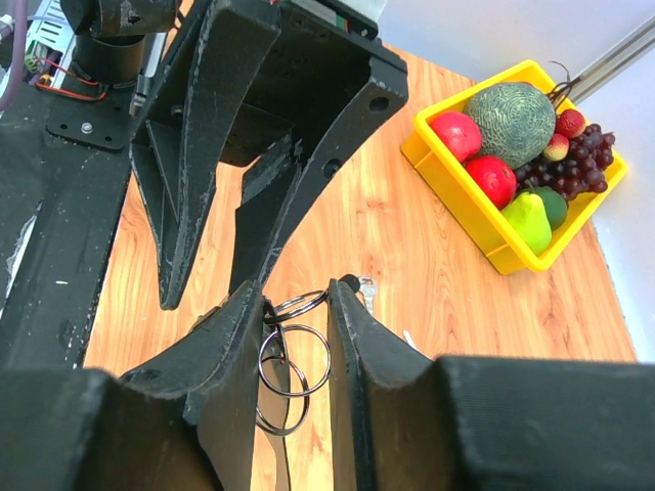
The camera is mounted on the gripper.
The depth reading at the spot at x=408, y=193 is 58.4 cm.
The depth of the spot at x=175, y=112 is 17.4 cm.
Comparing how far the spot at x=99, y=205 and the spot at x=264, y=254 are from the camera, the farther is the spot at x=99, y=205.
